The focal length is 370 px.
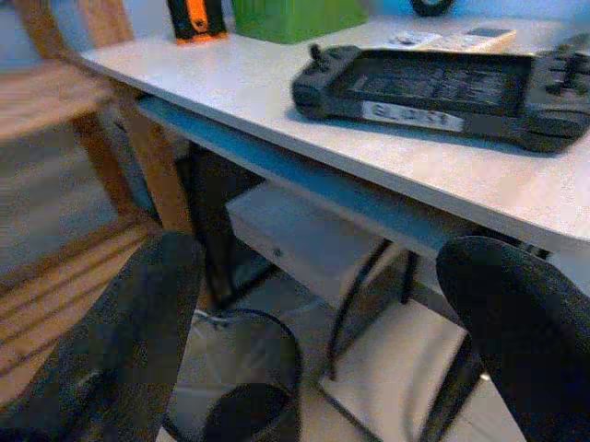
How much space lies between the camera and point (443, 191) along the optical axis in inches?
8.57

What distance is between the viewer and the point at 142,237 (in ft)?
3.608

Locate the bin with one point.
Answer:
(249, 411)

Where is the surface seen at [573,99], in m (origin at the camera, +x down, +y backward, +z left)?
(-0.069, -0.217, -0.163)

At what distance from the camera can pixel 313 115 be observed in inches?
11.72

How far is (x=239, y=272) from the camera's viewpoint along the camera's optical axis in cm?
99.8

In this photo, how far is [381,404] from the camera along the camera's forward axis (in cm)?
77.3

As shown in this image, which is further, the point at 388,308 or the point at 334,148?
the point at 388,308

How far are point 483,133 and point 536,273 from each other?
19.7 cm

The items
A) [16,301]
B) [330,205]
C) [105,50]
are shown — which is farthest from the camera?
[16,301]

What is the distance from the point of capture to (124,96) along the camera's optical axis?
631 millimetres

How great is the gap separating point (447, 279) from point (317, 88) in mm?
215

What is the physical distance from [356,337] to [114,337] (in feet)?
2.964

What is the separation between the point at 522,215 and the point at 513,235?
1.1cm

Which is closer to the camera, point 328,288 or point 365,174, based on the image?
point 365,174

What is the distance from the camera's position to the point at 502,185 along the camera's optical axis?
0.217 meters

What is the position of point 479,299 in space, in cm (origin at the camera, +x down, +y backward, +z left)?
(1.9, -8.5, -4.3)

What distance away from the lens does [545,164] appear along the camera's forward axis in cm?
23.0
